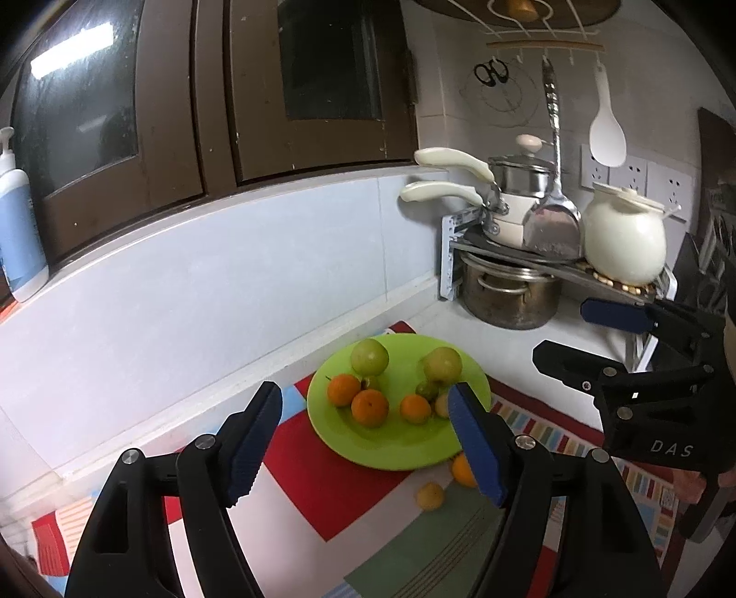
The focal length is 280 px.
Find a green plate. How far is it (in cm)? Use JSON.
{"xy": [399, 445], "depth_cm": 27.2}
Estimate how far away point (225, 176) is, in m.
0.289
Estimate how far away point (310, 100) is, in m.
0.321
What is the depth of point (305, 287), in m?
0.352
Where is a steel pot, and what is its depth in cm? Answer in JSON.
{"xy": [507, 296], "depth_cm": 40.9}
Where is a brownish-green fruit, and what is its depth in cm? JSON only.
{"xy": [443, 364], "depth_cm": 32.3}
